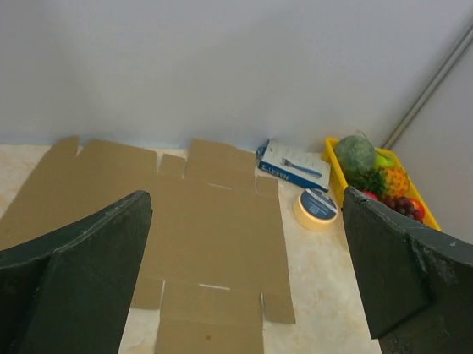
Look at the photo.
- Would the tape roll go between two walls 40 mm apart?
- no
